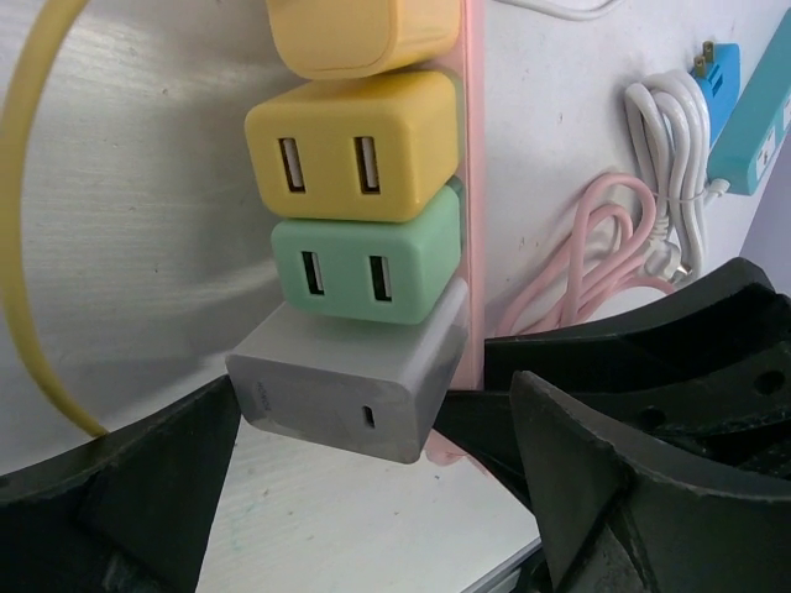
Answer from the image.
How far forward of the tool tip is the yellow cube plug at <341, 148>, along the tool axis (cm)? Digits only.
0.7
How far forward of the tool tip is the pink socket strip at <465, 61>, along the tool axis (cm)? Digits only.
4.2
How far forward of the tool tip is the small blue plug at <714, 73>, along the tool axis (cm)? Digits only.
23.6
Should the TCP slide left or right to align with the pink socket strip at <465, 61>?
right
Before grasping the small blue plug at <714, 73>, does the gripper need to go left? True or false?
False.
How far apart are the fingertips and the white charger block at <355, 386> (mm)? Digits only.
31
